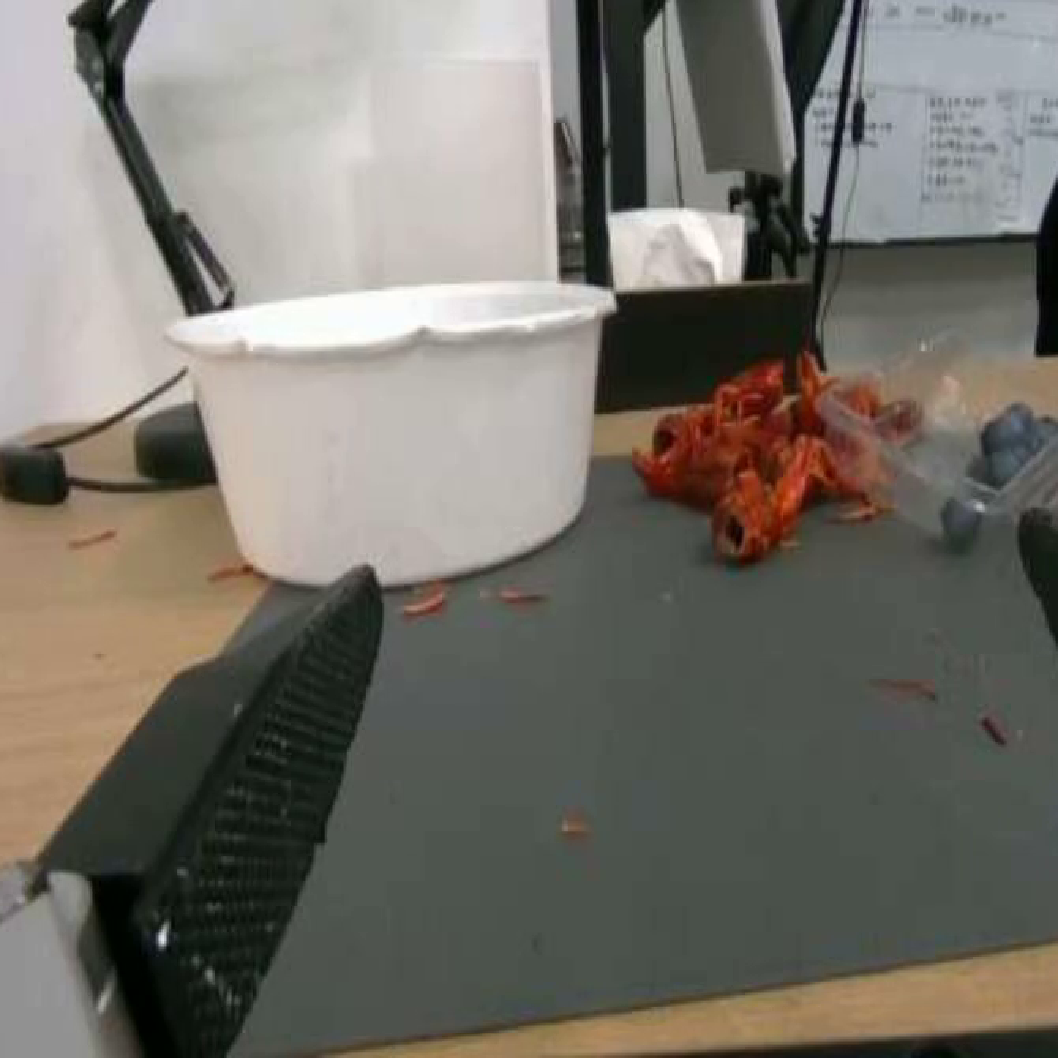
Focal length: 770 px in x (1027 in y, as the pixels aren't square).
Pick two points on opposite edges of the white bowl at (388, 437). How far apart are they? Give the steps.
Real size: about 17.6 cm
Opposite edges: (215, 457), (593, 414)
Size in pixels = sqrt((593 - 215)^2 + (457 - 414)^2) = 380 px
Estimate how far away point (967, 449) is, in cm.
45.2
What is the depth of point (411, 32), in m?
0.69
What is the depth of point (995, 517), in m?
0.34
